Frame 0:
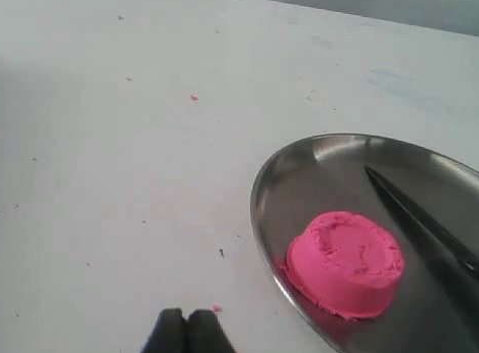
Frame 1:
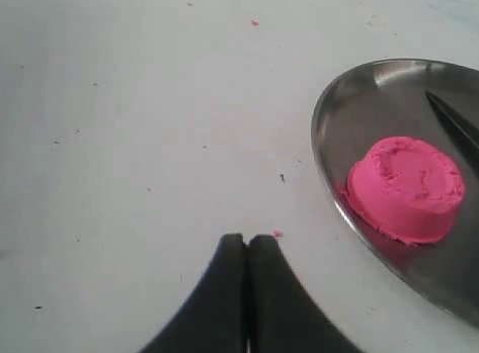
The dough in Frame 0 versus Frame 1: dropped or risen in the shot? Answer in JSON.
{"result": "dropped"}
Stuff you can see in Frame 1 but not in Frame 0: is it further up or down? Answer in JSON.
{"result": "down"}
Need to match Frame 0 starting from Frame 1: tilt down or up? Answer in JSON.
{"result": "up"}
